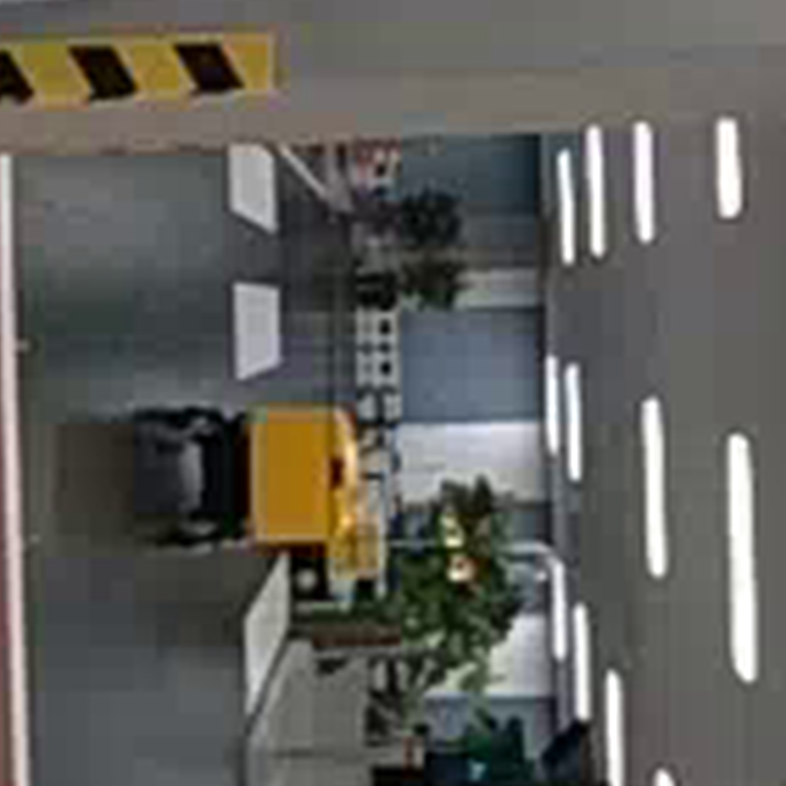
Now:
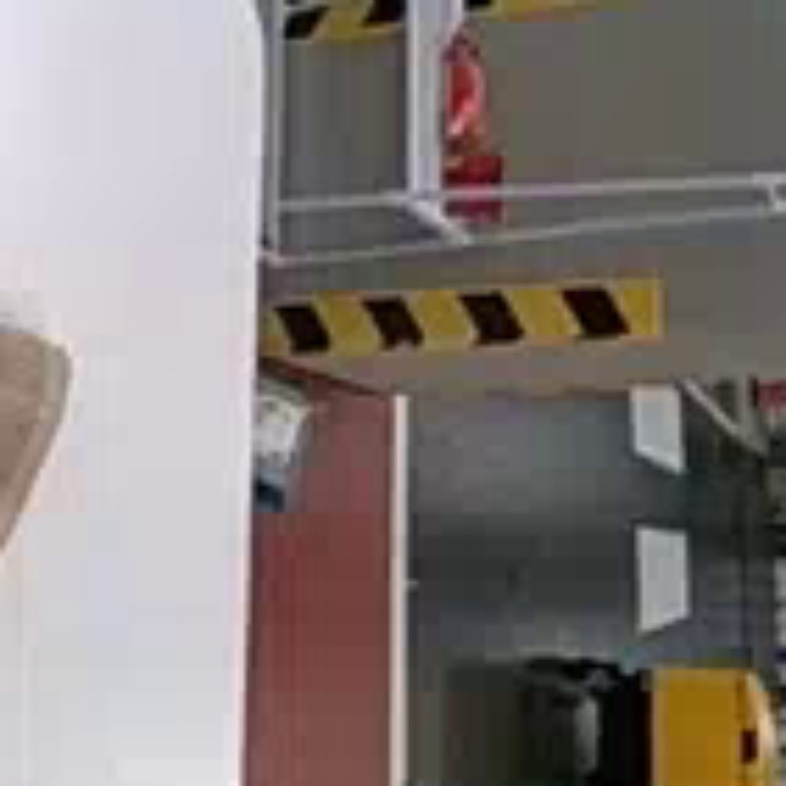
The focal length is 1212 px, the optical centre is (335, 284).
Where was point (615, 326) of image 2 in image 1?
[229, 81]
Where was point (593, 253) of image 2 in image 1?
[208, 7]
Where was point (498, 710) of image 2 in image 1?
[109, 461]
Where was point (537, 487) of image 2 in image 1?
[141, 246]
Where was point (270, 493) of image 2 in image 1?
out of view
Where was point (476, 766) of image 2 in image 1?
[89, 513]
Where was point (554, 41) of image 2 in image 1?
out of view
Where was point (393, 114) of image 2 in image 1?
out of view
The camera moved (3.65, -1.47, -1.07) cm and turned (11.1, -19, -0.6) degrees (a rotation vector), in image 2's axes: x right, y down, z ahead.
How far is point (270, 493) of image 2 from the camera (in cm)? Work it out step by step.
In image 1: out of view, so can't triangulate
Depth: about 221.6 cm
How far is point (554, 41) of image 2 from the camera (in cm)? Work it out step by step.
In image 1: out of view, so can't triangulate
Depth: about 225.0 cm
